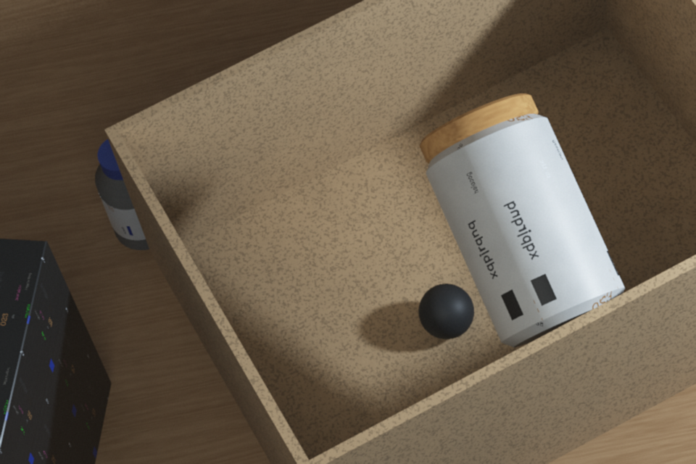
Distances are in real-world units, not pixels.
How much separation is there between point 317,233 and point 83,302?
0.182 meters

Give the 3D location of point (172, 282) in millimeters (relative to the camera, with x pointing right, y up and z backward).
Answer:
(-126, -36, -1606)

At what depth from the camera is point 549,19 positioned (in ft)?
5.484

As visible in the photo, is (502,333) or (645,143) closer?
(502,333)

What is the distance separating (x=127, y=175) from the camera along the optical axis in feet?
4.990

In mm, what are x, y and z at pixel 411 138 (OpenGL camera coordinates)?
(48, 71, -1689)

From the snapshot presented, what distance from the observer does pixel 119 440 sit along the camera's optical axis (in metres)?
1.591

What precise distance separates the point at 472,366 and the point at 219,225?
0.743 ft

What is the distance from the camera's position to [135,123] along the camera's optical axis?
152.1cm

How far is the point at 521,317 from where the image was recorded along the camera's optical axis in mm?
1410

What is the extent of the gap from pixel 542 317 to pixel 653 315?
0.085 metres

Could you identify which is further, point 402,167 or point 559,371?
point 402,167

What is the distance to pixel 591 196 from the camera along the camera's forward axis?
164.6 centimetres

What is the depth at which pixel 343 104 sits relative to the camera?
1.625 metres

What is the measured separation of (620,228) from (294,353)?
25.5 cm

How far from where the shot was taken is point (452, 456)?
1.457 metres

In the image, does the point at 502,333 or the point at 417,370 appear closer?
the point at 502,333
